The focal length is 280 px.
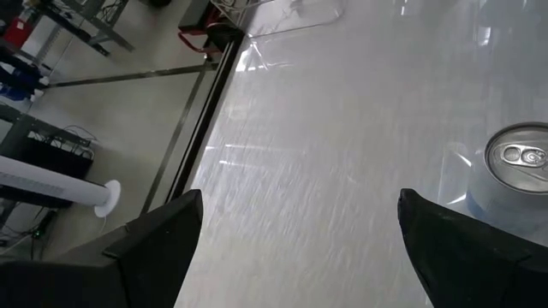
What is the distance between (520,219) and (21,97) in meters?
5.731

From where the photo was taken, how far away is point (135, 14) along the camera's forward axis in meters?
3.823

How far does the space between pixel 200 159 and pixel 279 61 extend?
249mm

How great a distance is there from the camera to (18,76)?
4024 millimetres

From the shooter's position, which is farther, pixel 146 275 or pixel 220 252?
pixel 220 252

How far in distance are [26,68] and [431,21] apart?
5.444 meters

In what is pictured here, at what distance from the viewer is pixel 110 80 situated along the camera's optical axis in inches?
134.19

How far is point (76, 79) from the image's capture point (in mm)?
4022

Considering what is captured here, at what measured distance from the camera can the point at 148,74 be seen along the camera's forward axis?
2.958 meters

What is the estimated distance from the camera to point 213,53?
244.6 cm

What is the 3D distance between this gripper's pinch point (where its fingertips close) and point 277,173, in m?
0.337

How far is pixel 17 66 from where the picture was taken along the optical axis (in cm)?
395.6

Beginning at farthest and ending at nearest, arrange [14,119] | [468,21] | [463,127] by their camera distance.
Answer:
1. [14,119]
2. [468,21]
3. [463,127]

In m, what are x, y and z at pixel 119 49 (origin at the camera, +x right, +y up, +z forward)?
(-2.071, 1.419, 3.638)

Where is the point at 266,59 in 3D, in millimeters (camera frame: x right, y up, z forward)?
(-19, 200, 571)

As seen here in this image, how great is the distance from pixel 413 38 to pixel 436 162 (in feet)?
0.682

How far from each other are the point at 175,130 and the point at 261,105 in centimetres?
195.3

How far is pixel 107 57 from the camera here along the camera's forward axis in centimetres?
373.5

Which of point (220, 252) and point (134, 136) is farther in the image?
point (134, 136)

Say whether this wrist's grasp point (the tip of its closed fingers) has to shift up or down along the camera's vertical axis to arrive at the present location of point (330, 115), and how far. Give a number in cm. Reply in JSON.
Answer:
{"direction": "up", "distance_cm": 8.4}

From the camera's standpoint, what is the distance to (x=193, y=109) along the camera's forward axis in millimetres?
2279

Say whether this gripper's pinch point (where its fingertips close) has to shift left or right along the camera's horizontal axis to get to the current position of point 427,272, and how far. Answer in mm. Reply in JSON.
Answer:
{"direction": "right", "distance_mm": 38}

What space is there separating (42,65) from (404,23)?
553.8cm

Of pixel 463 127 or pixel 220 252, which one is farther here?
pixel 220 252

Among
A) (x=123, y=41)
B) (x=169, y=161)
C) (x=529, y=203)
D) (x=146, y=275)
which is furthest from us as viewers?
(x=123, y=41)

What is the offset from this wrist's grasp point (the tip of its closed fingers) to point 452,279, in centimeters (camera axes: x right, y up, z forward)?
(3.9, -1.5, -3.4)

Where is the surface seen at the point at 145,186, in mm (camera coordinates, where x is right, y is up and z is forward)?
(-1033, -243, 2196)
